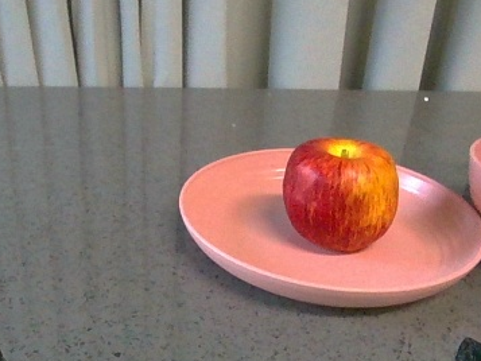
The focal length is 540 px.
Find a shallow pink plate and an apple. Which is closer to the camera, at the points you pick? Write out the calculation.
Shallow pink plate: pixel (231, 202), depth: about 39.6 cm
Apple: pixel (341, 182), depth: about 31.0 cm
Depths: 31.0 < 39.6
Answer: apple
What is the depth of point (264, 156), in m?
0.430
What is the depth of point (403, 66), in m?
0.696
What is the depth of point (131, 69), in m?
0.705
